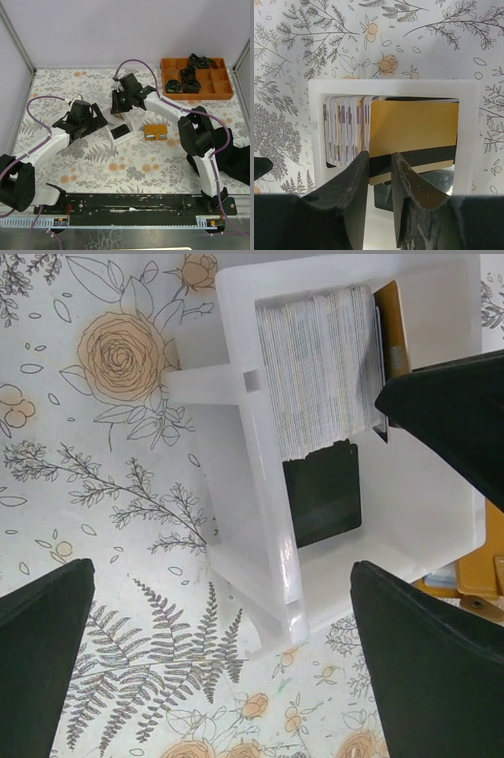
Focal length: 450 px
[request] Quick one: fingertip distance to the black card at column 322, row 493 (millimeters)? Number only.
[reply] 131
